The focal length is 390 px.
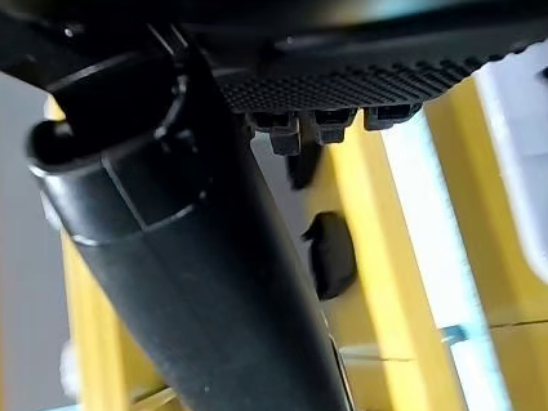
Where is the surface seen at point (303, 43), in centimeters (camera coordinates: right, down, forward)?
(0.4, -2.1, 5.3)

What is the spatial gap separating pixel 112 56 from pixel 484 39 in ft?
0.152

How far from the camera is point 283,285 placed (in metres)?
0.066

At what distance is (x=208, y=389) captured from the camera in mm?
68

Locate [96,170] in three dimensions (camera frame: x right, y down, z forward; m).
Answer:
(-0.022, -0.004, 0.050)

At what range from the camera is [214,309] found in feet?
0.198

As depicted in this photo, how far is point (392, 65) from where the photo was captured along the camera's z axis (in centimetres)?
5.8

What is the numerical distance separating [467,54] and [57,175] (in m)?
0.056

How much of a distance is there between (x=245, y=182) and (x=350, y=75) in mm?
23

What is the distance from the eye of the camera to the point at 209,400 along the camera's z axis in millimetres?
69

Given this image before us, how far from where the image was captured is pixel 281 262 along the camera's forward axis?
6.5 cm

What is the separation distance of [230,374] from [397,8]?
6.0 centimetres

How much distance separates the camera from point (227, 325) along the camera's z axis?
0.203 feet

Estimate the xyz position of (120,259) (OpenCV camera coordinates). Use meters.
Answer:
(-0.021, 0.008, 0.055)

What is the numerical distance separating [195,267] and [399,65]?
4.2 centimetres

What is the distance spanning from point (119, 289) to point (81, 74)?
29 millimetres

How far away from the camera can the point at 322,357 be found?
0.076 m

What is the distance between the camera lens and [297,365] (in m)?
0.071
